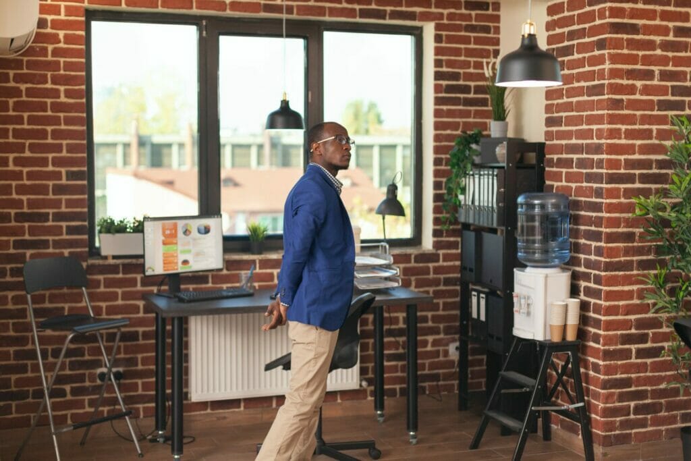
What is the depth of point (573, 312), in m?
4.668
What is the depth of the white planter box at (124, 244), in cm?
521.5
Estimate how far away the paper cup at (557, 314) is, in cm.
464.5
